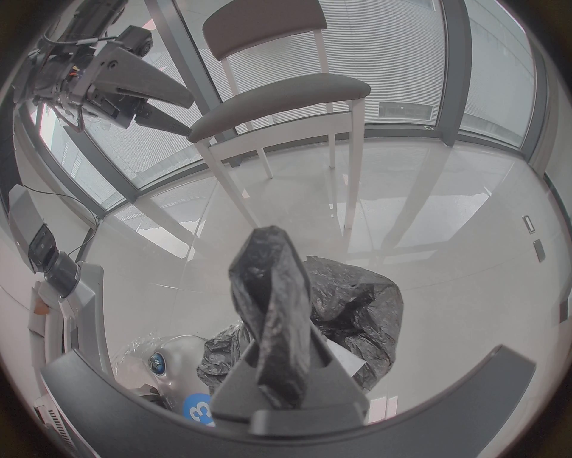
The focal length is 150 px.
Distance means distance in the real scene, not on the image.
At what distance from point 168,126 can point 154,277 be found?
0.858 meters

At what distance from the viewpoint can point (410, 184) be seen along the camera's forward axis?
0.568 meters

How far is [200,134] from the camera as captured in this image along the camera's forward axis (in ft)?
0.819

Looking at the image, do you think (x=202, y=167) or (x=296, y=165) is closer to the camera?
(x=296, y=165)

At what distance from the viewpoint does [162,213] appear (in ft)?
3.167

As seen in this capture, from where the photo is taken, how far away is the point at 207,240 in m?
0.690

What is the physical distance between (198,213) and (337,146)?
91.4cm

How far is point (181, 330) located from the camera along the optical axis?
1.553 feet

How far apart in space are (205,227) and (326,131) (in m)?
0.705

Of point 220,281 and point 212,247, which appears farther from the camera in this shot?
point 212,247

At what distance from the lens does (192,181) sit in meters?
1.074

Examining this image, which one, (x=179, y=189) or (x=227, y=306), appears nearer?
(x=227, y=306)

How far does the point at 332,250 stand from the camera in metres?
0.512

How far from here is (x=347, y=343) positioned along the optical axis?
0.205 metres

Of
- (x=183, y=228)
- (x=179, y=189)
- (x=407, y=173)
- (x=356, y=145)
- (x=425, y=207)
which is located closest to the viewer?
(x=356, y=145)

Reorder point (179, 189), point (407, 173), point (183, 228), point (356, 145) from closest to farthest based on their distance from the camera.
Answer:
point (356, 145) → point (407, 173) → point (183, 228) → point (179, 189)

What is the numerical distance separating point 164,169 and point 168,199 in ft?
1.250

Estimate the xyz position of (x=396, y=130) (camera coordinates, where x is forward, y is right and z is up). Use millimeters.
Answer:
(747, 710, 627)

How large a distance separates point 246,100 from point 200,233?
2.213 ft

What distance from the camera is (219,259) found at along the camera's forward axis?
611 millimetres

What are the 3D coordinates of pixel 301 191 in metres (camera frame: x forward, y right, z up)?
(0.696, 0.076, 0.171)

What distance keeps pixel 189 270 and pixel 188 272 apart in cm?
1.2

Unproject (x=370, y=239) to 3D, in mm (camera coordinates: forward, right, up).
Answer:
(496, 296, -35)
